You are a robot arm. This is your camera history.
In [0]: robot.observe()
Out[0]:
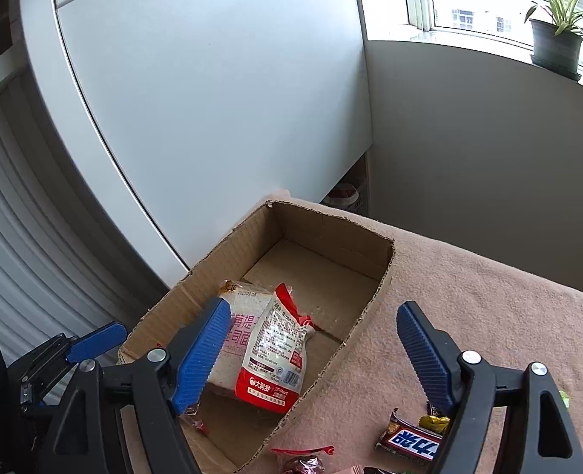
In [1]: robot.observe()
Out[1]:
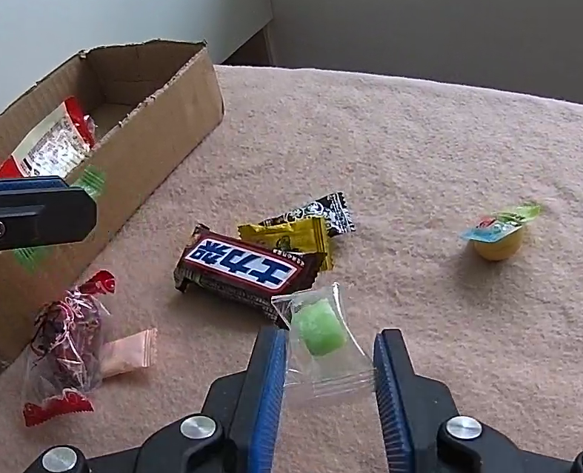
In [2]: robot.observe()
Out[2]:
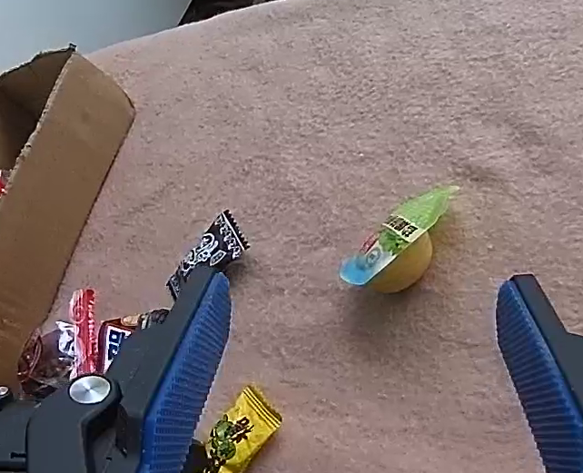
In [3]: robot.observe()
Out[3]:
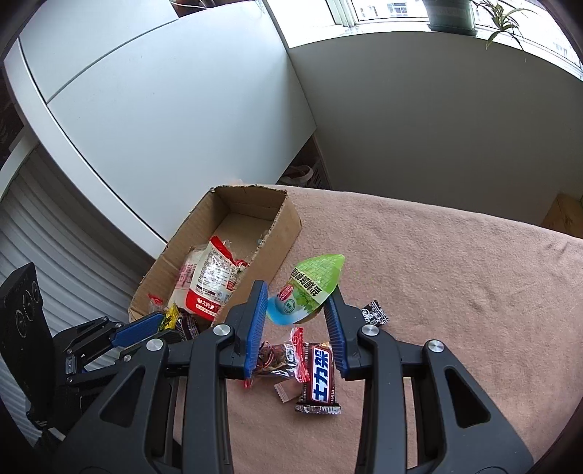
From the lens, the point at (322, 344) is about 19.3 centimetres away.
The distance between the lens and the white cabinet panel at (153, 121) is 30.9 centimetres.
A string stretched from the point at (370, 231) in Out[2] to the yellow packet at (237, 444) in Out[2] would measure 9.7 centimetres.
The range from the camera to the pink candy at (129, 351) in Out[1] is 21.4 centimetres.
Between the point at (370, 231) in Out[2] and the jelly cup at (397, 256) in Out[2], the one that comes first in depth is the jelly cup at (397, 256) in Out[2].
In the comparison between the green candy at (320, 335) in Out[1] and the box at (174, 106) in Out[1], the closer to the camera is the green candy.
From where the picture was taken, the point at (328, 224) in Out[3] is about 30.1 centimetres away.
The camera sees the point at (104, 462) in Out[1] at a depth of 7.3 centimetres.
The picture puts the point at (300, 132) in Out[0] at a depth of 45.8 centimetres.
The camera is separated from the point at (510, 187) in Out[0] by 50.9 centimetres.
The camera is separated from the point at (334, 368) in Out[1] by 11.3 centimetres.
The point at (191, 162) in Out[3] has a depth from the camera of 40.2 centimetres.
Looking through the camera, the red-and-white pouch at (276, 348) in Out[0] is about 19.5 centimetres away.
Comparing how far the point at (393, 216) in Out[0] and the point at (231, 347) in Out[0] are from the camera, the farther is the point at (393, 216) in Out[0].
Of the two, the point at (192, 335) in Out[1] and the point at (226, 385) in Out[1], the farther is the point at (192, 335) in Out[1].
